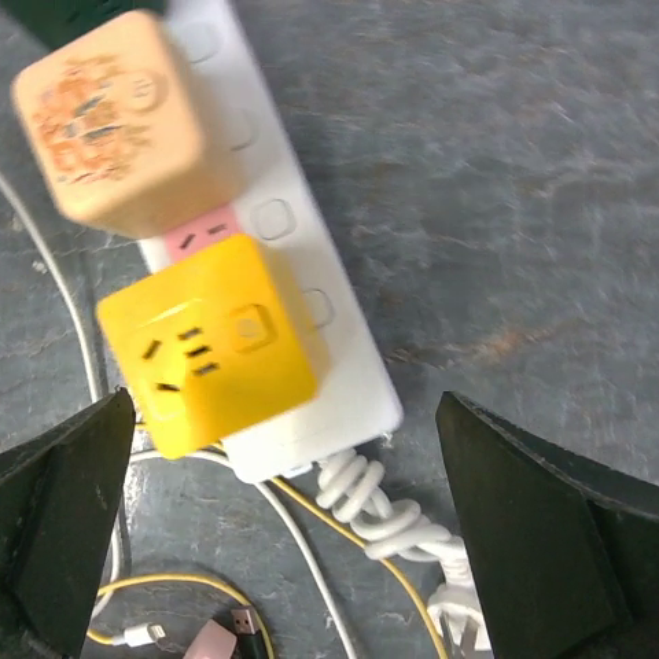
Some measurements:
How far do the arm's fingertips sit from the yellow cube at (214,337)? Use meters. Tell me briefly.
0.038 meters, roughly.
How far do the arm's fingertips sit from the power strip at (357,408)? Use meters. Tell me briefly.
0.084 meters, roughly.
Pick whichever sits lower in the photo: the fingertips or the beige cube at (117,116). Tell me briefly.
The fingertips are lower in the photo.
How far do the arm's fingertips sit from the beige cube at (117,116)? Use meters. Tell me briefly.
0.108 meters, roughly.
